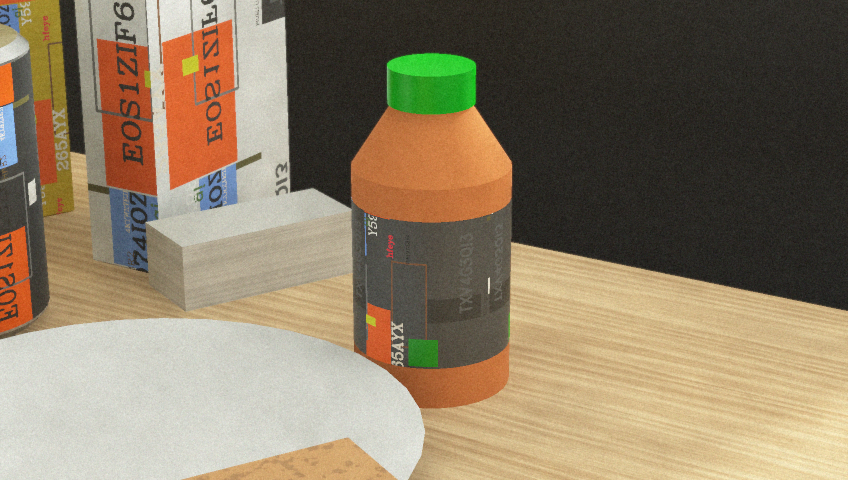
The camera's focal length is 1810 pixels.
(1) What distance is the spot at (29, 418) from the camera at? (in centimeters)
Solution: Approximately 60.7 centimeters.
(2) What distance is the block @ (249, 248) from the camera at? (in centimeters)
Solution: Approximately 71.2 centimeters.
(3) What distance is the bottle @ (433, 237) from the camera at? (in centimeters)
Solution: Approximately 60.1 centimeters.
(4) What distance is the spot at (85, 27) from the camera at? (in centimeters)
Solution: Approximately 71.9 centimeters.
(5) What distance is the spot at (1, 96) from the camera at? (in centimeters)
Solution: Approximately 64.9 centimeters.
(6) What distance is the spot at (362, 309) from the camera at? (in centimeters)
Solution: Approximately 62.5 centimeters.
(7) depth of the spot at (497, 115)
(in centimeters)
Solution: Approximately 100.9 centimeters.
